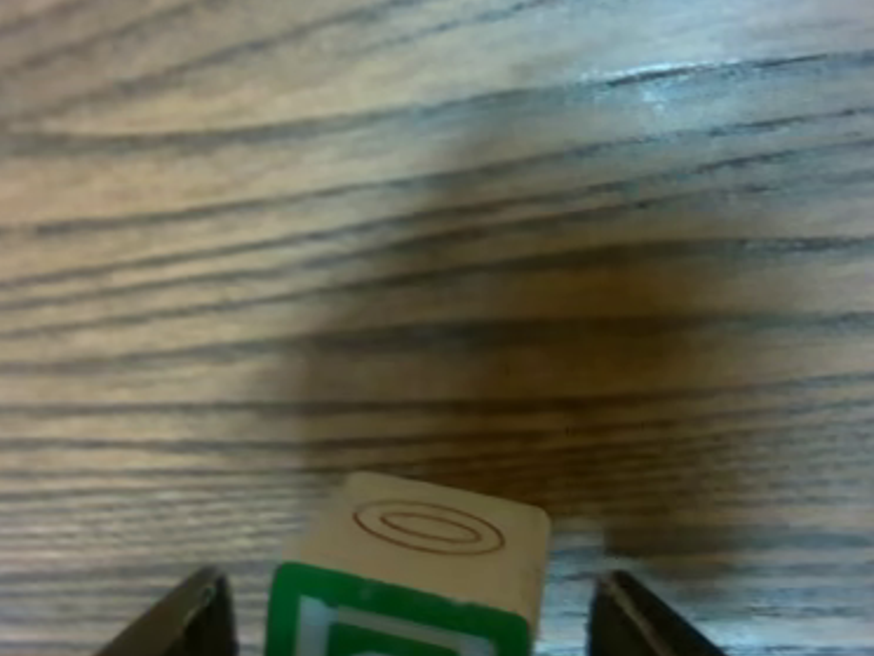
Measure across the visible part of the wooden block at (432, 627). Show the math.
Physical size ≈ 2.8 cm
Edge pixels: (271, 609), (531, 638)
Apparent size = sqrt((531 - 271)^2 + (638 - 609)^2) = 262 px
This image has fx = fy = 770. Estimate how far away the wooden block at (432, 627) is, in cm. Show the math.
Distance = focal length * physical size / apparent size = 770 * 2.8 / 262 = 8.2 cm
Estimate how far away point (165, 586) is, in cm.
12.5
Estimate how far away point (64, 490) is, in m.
0.127
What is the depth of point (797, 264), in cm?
9.6
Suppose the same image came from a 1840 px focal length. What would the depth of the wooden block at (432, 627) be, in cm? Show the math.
Distance = focal length * physical size / apparent size = 1840 * 2.8 / 262 = 19.7 cm
